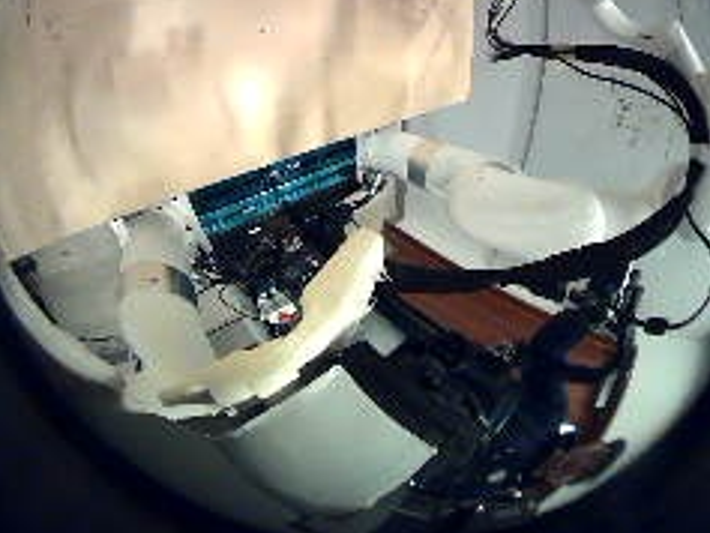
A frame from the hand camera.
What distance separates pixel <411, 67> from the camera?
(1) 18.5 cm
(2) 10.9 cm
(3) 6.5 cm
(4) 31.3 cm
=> (4)
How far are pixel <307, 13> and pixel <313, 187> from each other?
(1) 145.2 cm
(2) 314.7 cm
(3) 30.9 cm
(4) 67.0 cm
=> (3)
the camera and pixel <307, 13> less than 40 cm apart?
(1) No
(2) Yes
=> (2)
